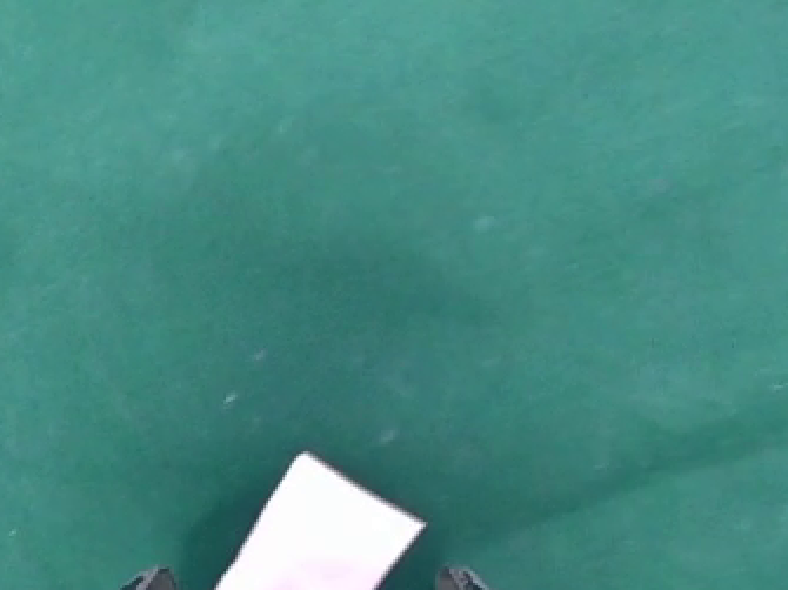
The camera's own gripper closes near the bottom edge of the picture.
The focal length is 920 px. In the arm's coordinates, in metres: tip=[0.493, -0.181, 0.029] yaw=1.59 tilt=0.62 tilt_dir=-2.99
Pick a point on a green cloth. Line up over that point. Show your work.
Green cloth: pixel (629, 205)
Spot straight below the gripper: (314, 564)
Error right in the image ≈ 0.048 m
Error up in the image ≈ 0.060 m
Image right, in the arm's axes = (cos(yaw), sin(yaw)) = (cos(1.59), sin(1.59)) = (-0.019, 1.000)
Image up, in the arm's axes = (-sin(yaw), cos(yaw)) = (-1.000, -0.019)
Move = error right × image right + error up × image up = 0.048 × (-0.019, 1.000) + 0.060 × (-1.000, -0.019) = (-0.061, 0.047) m
New position = tip + move = (0.493, -0.181) + (-0.061, 0.047) = (0.432, -0.134) m
Length of the move = √((-0.061)² + 0.047²) = 0.077 m
Lined up to begin with (within 0.02 m)? 0.077 ≥ 0.02, so no
